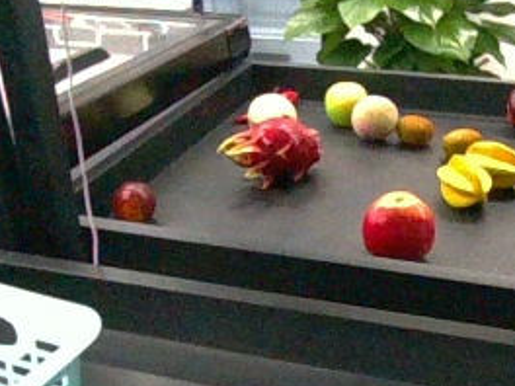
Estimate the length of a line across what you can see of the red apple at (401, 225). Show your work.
Physical size ≈ 9.0 cm
Endpoints: (363, 225), (434, 225)
Size in the image = 434 - 363 = 71 px
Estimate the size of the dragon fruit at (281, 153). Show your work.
Physical size ≈ 10.4 cm
Endpoints: (253, 127), (303, 174)
Size in the image = √((303 - 253)² + (174 - 127)²) = 69 px
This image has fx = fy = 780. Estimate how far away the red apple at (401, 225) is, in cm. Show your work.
Depth = focal length × physical size / size in the image = 780 × 9.0 / 71 = 98.9 cm
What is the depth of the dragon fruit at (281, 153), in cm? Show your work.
Depth = focal length × physical size / size in the image = 780 × 10.4 / 69 = 117.6 cm
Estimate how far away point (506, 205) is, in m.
1.153
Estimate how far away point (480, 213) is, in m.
1.129
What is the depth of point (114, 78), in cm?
122.4
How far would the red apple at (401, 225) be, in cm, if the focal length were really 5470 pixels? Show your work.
Depth = focal length × physical size / size in the image = 5470 × 9.0 / 71 = 693.4 cm
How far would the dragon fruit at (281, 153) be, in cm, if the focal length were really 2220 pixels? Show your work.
Depth = focal length × physical size / size in the image = 2220 × 10.4 / 69 = 334.6 cm
